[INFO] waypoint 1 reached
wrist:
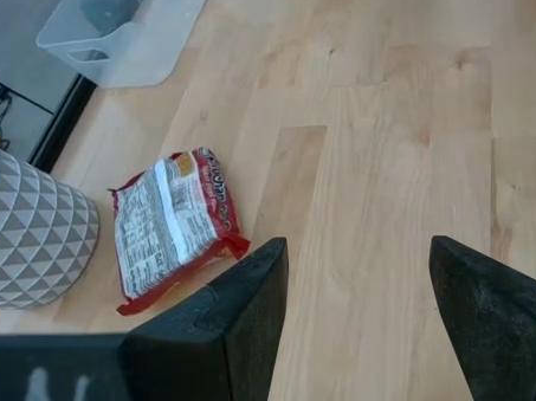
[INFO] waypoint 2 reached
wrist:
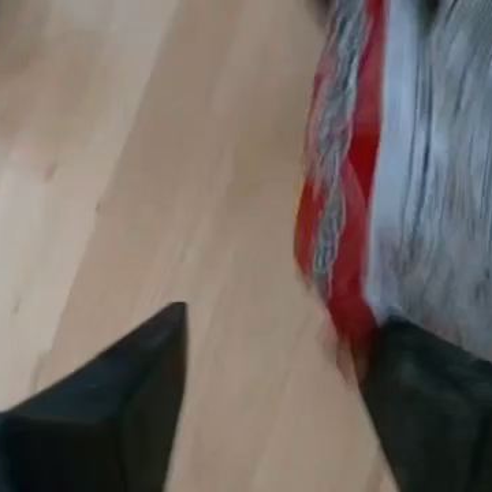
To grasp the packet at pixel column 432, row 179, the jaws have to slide right.
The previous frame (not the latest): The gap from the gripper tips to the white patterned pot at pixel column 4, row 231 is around thirty-two centimetres.
